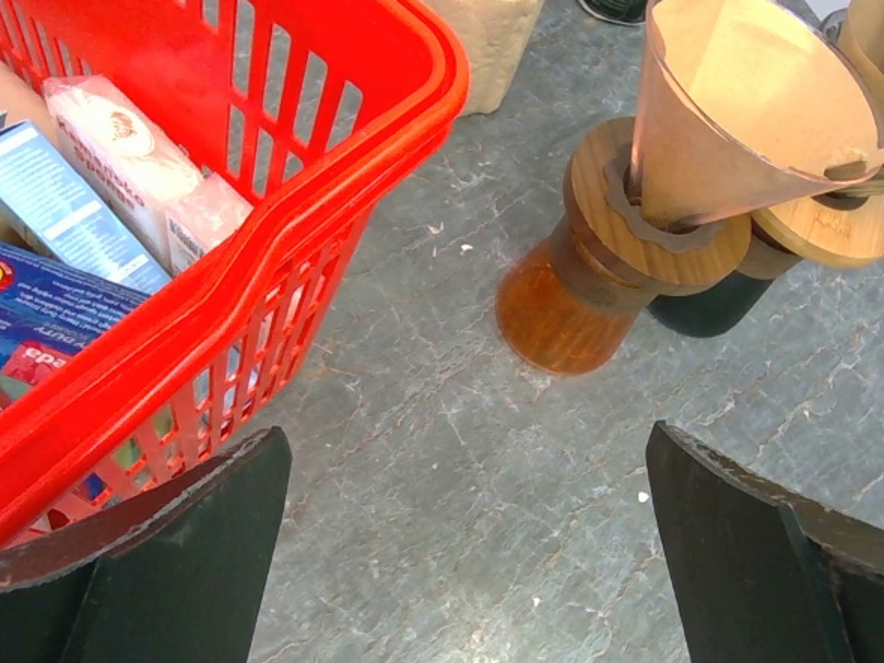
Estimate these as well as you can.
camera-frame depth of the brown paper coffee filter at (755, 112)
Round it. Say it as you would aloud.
Twelve inches
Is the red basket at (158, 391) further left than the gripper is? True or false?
True
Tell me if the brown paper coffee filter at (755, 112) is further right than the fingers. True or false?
True
